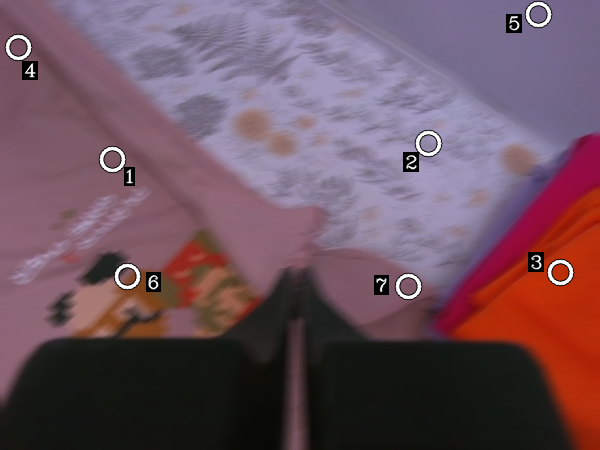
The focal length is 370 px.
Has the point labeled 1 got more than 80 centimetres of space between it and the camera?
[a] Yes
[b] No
b
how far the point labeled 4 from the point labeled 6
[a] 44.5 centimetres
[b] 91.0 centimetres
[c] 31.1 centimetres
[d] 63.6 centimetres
c
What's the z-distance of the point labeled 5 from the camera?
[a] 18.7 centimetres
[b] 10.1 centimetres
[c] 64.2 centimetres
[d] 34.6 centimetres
d
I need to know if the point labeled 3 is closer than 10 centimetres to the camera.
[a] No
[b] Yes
a
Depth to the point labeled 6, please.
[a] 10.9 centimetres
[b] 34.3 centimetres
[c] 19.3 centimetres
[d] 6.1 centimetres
b
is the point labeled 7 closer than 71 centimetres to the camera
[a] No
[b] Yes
b
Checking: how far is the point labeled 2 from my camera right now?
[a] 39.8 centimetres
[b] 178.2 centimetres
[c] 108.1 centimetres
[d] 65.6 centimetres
a
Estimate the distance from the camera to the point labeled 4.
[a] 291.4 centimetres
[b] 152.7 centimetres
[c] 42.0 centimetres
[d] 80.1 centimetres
c
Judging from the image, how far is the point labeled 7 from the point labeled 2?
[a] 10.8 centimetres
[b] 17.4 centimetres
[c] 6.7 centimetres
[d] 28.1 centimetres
b
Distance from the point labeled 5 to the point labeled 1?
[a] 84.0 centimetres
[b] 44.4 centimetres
b
